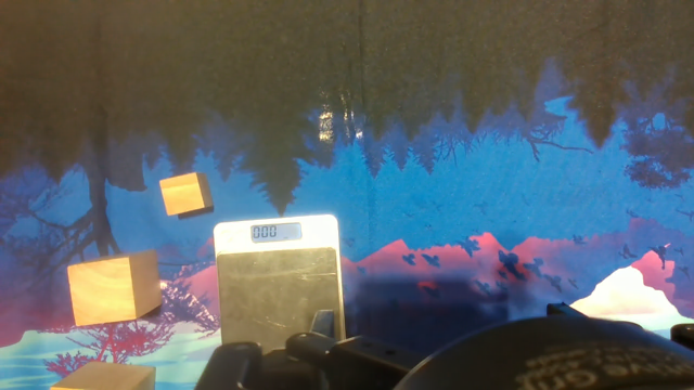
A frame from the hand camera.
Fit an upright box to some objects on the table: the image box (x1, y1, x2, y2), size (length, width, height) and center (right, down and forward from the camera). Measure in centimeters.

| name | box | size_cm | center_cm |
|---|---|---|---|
| wooden cube | [67, 250, 162, 326] | [5.5, 5.0, 5.0] | [-18.6, 7.4, 40.7] |
| wooden cube | [159, 173, 214, 216] | [3.3, 3.1, 2.9] | [-13.2, -0.1, 41.5] |

